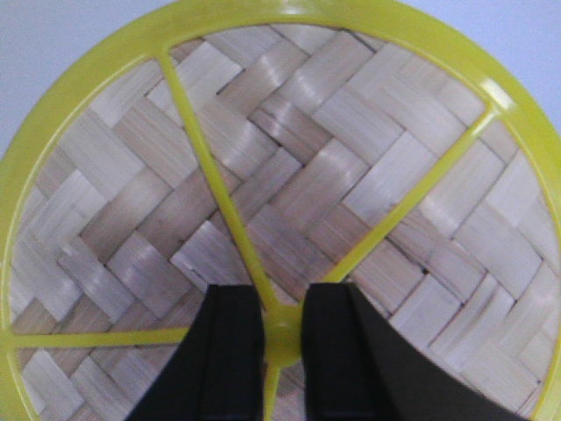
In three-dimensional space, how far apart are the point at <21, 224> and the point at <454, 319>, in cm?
13.3
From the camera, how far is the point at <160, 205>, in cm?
12.9
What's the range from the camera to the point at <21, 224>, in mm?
133
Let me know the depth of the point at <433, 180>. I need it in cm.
13.4
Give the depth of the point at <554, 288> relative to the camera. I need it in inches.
5.3
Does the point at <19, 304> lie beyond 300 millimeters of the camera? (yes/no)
no
